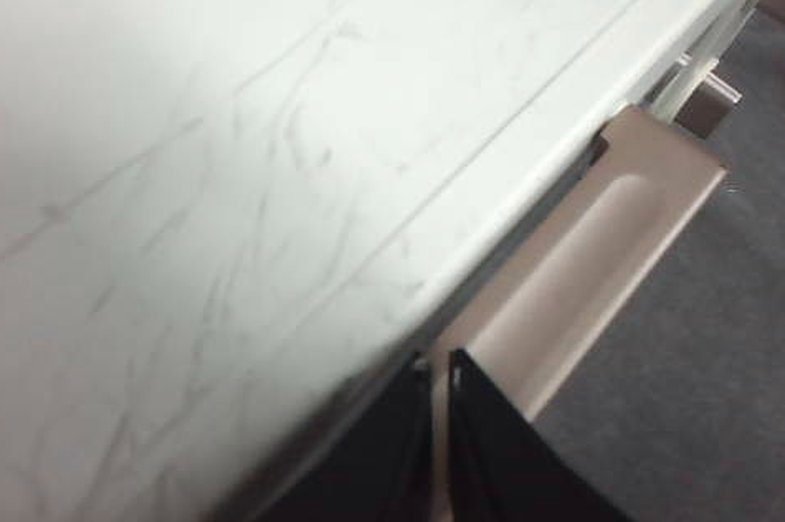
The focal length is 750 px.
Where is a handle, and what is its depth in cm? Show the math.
Location: (612, 245)
Edge pixels: (489, 284), (582, 358)
Span in pixels = sqrt((582 - 489)^2 + (358 - 284)^2) = 119 px
Physical span: about 2.2 cm
Depth = focal length * physical span / span in pixels = 750 * 2.2 / 119 = 13.9 cm
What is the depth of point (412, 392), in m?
0.103
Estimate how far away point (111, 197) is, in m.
0.131
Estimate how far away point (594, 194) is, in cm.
15.7
